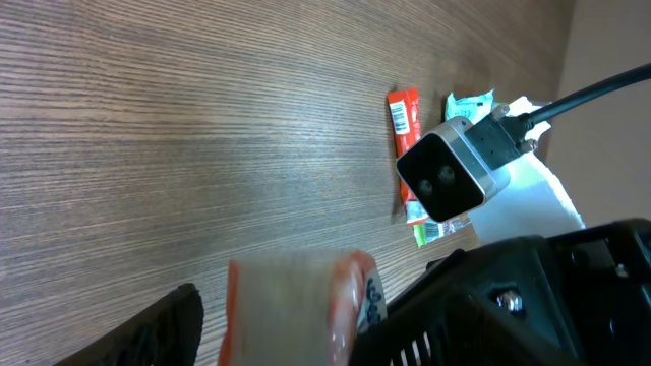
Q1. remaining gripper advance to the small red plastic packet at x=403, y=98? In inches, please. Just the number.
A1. 10.3

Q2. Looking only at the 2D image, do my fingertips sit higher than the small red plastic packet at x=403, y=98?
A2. no

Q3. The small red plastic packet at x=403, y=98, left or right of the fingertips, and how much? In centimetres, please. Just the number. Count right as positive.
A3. 7.7

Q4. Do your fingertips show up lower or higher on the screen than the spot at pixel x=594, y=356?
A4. higher

